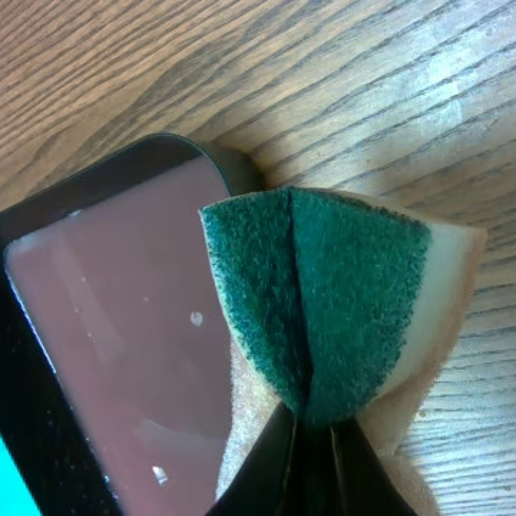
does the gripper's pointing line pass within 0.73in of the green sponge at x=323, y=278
No
